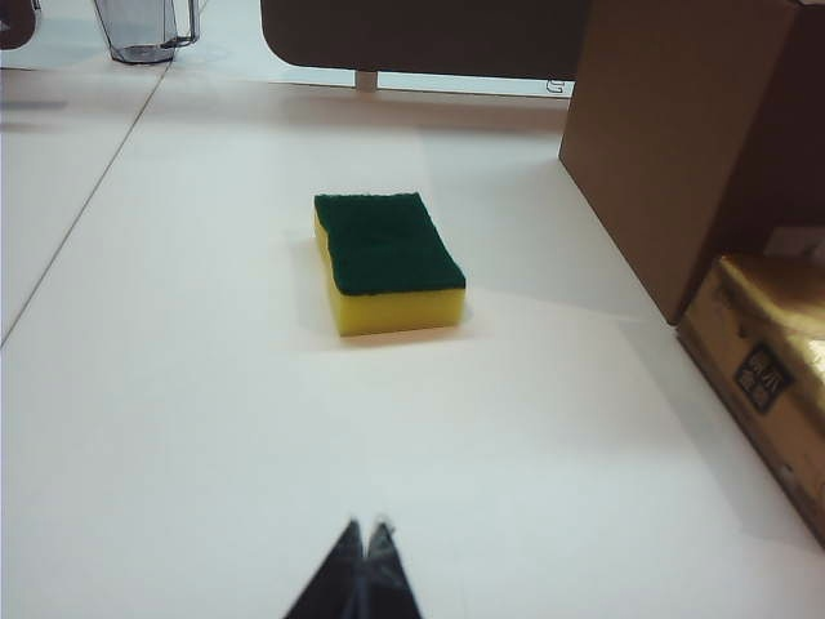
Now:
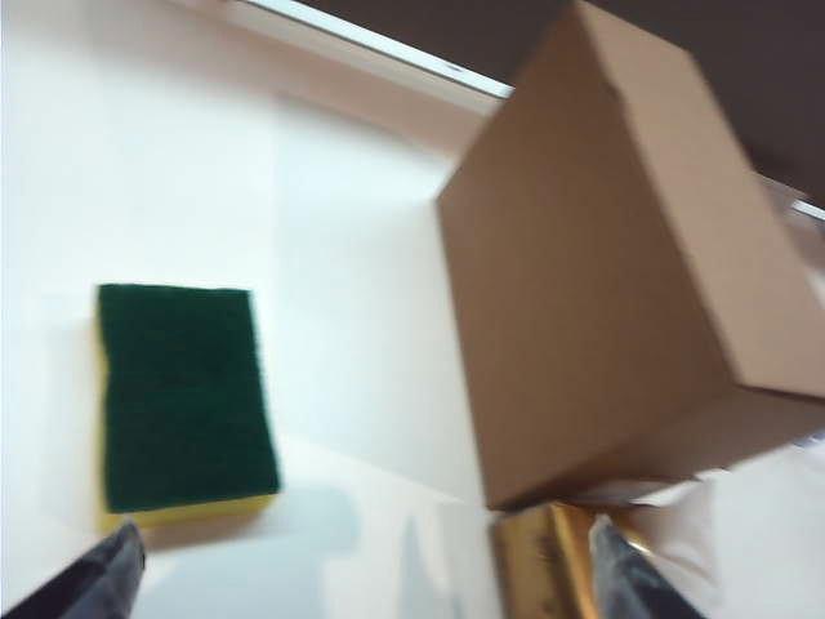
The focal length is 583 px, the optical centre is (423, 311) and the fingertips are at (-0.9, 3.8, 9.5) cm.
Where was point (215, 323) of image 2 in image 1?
[398, 210]
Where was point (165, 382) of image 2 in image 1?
[368, 237]
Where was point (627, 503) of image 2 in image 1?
[806, 252]
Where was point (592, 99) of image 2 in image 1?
out of view
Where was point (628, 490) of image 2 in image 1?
[804, 239]
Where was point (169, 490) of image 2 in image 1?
[383, 285]
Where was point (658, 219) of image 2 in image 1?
out of view
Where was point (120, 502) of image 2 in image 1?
[349, 289]
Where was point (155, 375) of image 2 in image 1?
[360, 235]
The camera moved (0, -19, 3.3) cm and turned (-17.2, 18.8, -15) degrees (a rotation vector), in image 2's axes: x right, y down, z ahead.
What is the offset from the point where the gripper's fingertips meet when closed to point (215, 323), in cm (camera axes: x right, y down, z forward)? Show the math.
Same point in image 1: (398, 210)
Lens distortion: small
Without the rotation = (398, 210) rotated by (17.2, -18.8, 15) degrees = (242, -32)
Disparity in y = -32 - 323 = -355 px
Pixels from centre = -32 - 311 = -343 px
Depth = (focal length * move down - pixels from centre * move ahead) / disparity = (583 * (-19) - (-343) * 3.3) / (-355) = (-11077 - (-1131.9)) / (-355) = -9945.1 / (-355) = 28.0 cm
Right of the camera = (x - centre x) * depth / focal length = (215 - 423) * 28.0 / 583 = -10.0 cm
Down from the camera = (y - centre y) * depth / focal length = (323 - 311) * 28.0 / 583 = 0.6 cm
From the fingertips = (right, down, depth) - fingertips = (-10.0, 0.6, 28.0) - (-0.9, 3.8, 9.5) = (-9.1, -3.2, 18.5) cm
Would closing now pinch that exact spot? no
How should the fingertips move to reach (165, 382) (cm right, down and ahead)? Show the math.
Same point in image 1: (368, 237)
Lens distortion: small
Without the rotation = (368, 237) rotated by (17.2, -18.8, 15) degrees = (198, -12)
Disparity in y = -12 - 382 = -394 px
Pixels from centre = -12 - 311 = -323 px
Depth = (focal length * move down - pixels from centre * move ahead) / disparity = (583 * (-19) - (-323) * 3.3) / (-394) = (-11077 - (-1065.9)) / (-394) = -10011.1 / (-394) = 25.4 cm
Right of the camera = (x - centre x) * depth / focal length = (165 - 423) * 25.4 / 583 = -11.2 cm
Down from the camera = (y - centre y) * depth / focal length = (382 - 311) * 25.4 / 583 = 3.1 cm
From the fingertips = (right, down, depth) - fingertips = (-11.2, 3.1, 25.4) - (-0.9, 3.8, 9.5) = (-10.3, -0.7, 15.9) cm
Would closing now pinch that exact spot? no
